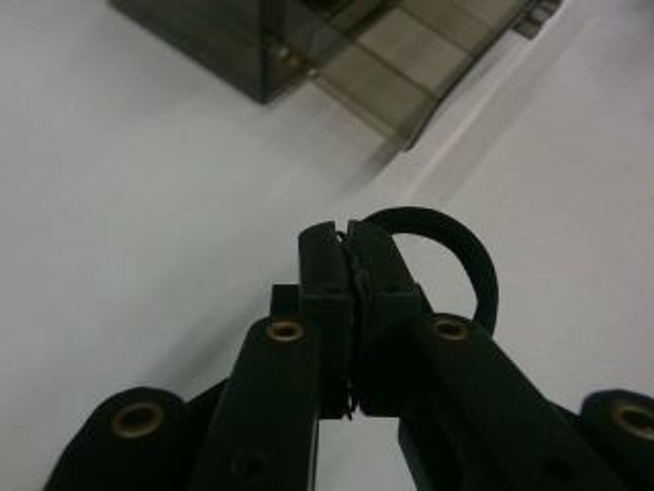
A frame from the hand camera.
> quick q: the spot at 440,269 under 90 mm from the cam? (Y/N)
N
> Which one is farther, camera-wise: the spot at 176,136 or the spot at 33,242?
spot at 176,136
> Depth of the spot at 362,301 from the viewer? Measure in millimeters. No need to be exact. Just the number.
83
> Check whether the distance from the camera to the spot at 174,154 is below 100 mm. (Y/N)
N
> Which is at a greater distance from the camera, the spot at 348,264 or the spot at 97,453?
spot at 348,264
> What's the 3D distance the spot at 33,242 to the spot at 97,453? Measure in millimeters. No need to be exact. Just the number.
171
